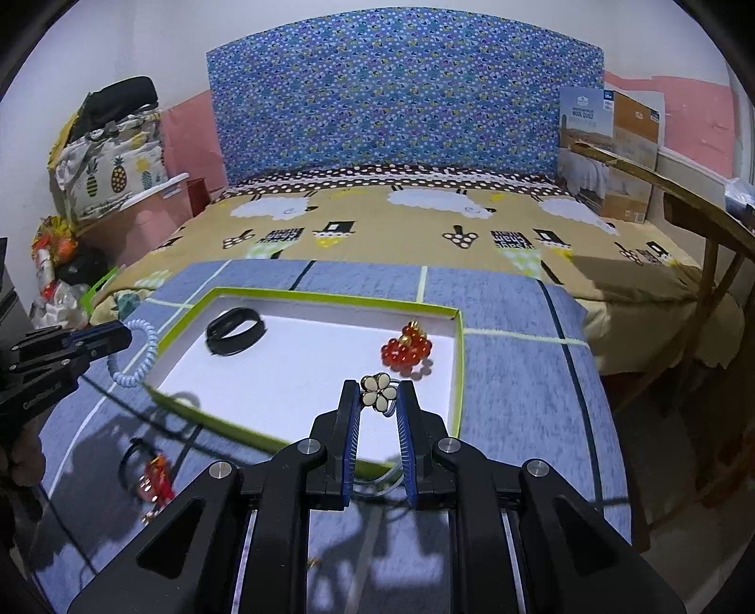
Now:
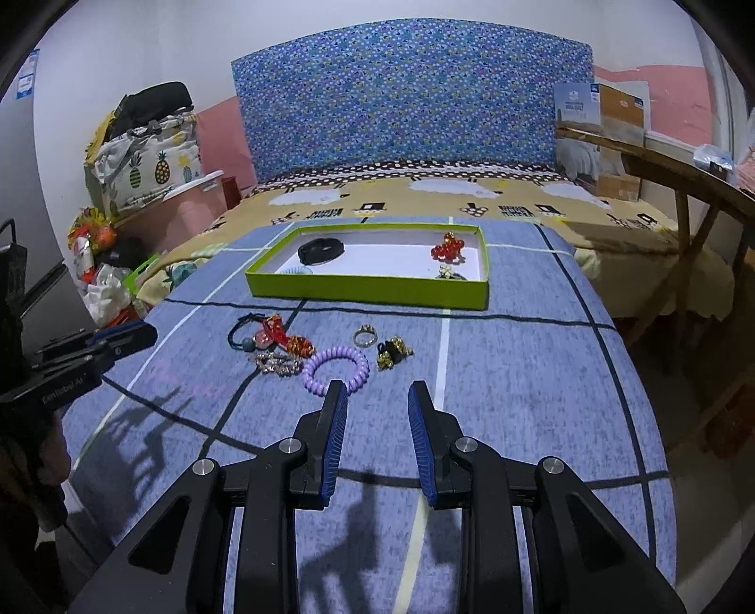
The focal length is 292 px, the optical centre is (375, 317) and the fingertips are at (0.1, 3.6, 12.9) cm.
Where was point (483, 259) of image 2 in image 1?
[457, 367]
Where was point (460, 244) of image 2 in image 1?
[424, 345]
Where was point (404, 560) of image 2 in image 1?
out of view
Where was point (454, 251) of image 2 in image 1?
[415, 357]
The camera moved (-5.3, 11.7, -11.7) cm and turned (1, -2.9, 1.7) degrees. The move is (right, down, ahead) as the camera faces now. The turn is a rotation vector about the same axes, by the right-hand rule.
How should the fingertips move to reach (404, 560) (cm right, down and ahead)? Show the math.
In image 1: out of view, so can't triangulate
Estimated depth ≈ 11.1 cm
Right of the camera ≈ 1.5 cm
Down from the camera ≈ 12.6 cm
From the fingertips = (right, down, depth) − fingertips = (1.5, 12.6, 11.1) − (0.1, 3.6, 12.9) = (1.4, 9.0, -1.8) cm
Between the fingers? no
